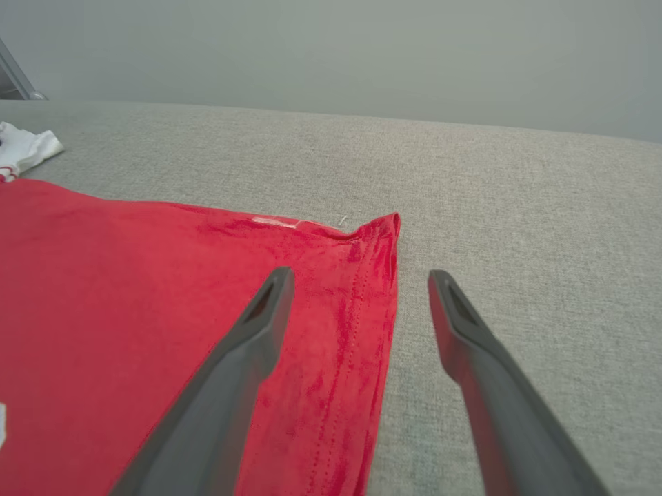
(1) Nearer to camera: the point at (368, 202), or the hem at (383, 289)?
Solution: The hem at (383, 289)
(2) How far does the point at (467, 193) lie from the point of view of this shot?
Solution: 9.1 inches
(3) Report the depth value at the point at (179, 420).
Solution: 2.5 inches
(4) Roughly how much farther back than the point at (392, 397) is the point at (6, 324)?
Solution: 1.2 inches
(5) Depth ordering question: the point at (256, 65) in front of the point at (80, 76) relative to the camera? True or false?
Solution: True
